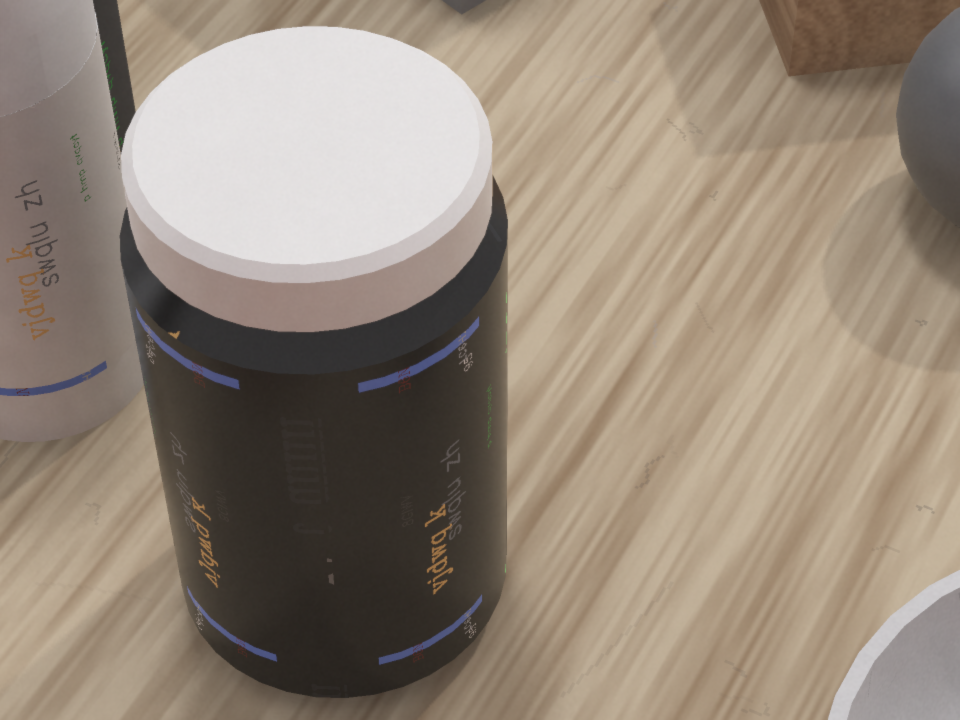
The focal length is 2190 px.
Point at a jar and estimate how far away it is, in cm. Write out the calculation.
Location: (324, 353)
Edges: (140, 362), (507, 362)
Size in the image = 507 − 140 = 367 px
Actual size ≈ 6.2 cm
Distance = focal length × actual size ÷ size in the image = 2190 × 6.2 ÷ 367 = 37.0 cm
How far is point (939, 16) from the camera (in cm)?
52.8
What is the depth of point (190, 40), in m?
0.545
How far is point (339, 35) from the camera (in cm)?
36.4
